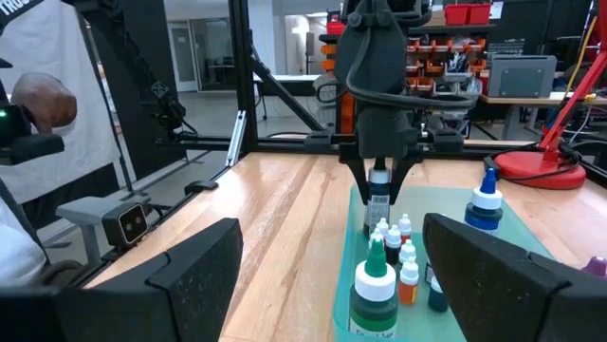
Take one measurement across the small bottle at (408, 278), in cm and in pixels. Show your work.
Actual size ≈ 4.6 cm
Edges: (405, 304), (411, 256)
Apparent size = √((411 − 405)² + (304 − 256)²) = 48 px
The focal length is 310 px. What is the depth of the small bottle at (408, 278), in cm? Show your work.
Distance from the camera = focal length × actual size ÷ apparent size = 310 × 4.6 ÷ 48 = 29.7 cm
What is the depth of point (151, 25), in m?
2.532
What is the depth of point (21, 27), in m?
1.711
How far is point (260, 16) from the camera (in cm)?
425.7
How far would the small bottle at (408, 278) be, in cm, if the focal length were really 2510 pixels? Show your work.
Distance from the camera = focal length × actual size ÷ apparent size = 2510 × 4.6 ÷ 48 = 240.5 cm
